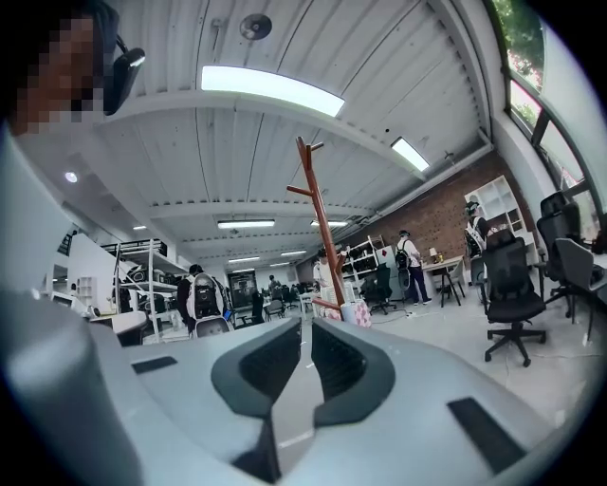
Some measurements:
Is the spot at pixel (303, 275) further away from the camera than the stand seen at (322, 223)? Yep.
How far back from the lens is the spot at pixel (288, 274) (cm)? 623.8 cm.
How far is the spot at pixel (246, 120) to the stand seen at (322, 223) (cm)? 175.1 cm.
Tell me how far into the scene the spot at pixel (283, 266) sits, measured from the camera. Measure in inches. 246.1 in.
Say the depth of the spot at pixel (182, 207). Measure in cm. 222.1 cm.
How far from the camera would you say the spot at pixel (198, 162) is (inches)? 62.0 in.
